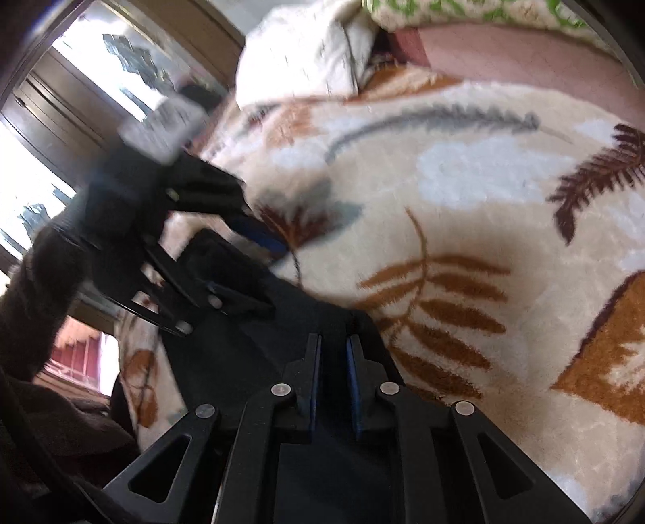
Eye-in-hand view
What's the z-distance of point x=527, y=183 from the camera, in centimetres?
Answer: 12.3 cm
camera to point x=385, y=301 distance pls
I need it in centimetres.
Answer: 14.8 cm
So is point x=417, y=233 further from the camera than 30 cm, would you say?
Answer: no
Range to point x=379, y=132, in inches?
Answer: 8.9 in
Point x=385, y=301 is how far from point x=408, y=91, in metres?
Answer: 0.285 m
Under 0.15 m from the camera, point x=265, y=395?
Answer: yes
